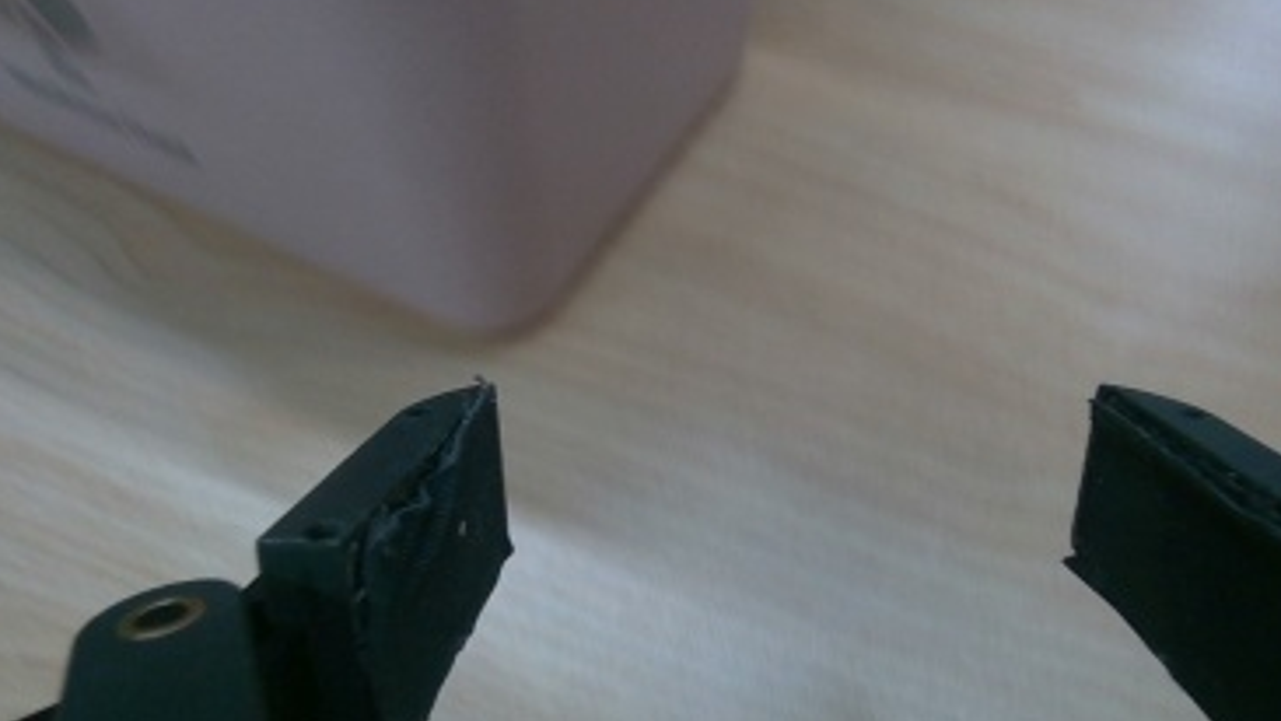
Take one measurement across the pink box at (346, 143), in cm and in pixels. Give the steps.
Actual span ≈ 17.2 cm
Edges: (54, 143), (677, 143)
Span in the image = 677 - 54 = 623 px
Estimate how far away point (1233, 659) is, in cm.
7.2
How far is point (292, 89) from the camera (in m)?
0.139
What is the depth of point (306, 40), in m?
0.126
